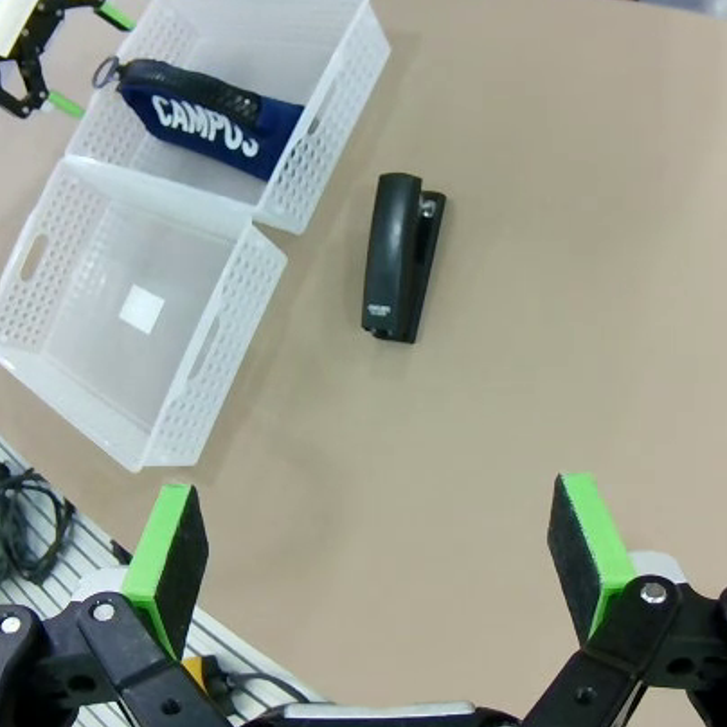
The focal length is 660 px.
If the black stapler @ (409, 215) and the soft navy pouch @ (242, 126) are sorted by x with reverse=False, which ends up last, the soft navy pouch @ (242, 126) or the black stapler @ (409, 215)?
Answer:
the black stapler
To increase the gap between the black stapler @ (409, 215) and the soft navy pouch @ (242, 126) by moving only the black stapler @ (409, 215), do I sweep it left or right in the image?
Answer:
right
